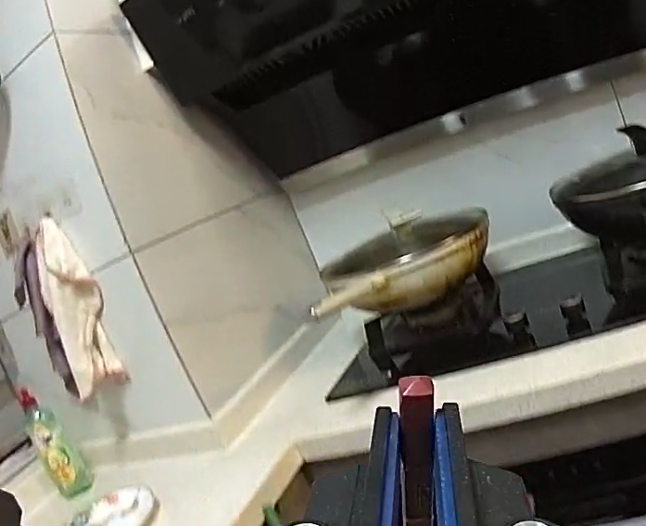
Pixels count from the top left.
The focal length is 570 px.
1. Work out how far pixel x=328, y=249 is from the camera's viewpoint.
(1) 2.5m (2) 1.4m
2
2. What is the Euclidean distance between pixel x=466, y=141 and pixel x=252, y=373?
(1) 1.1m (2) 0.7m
2
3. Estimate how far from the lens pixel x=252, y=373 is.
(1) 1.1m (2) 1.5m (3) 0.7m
1
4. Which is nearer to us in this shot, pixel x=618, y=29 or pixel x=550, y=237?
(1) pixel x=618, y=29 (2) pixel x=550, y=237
1
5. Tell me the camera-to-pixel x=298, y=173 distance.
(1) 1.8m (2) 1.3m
2
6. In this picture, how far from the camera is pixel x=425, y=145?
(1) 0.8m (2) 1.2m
2
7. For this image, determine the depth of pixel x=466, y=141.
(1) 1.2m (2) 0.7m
1
